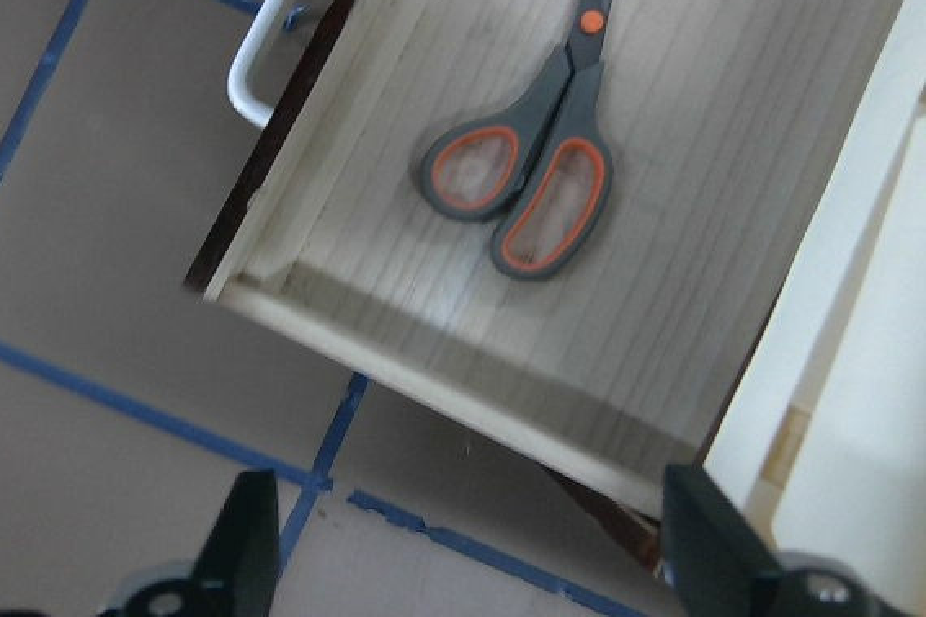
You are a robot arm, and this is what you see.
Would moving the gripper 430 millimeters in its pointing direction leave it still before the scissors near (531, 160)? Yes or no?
No.

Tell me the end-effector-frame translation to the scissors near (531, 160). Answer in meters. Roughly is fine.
Go 0.04 meters to the right, 0.07 meters up and 0.20 meters forward.

